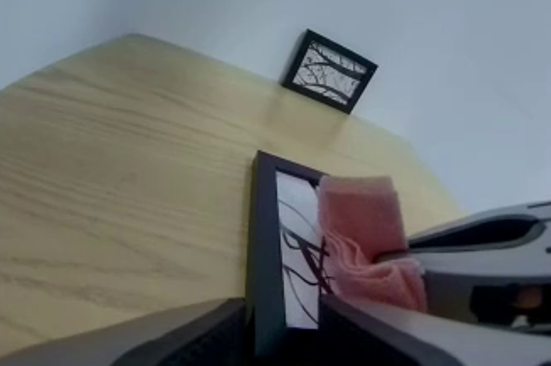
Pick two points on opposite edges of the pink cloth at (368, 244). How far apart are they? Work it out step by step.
True size ≈ 4.4 cm
Edge pixels: (329, 250), (406, 239)
Apparent size = √((406 - 329)² + (250 - 239)²) = 78 px
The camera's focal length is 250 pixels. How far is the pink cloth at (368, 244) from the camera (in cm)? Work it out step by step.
Depth = focal length · true size / apparent size = 250 · 4.4 / 78 = 14.1 cm
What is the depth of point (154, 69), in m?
0.286
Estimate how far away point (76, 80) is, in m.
0.200
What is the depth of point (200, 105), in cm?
25.8
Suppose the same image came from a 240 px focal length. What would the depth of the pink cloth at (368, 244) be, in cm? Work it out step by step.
Depth = focal length · true size / apparent size = 240 · 4.4 / 78 = 13.5 cm
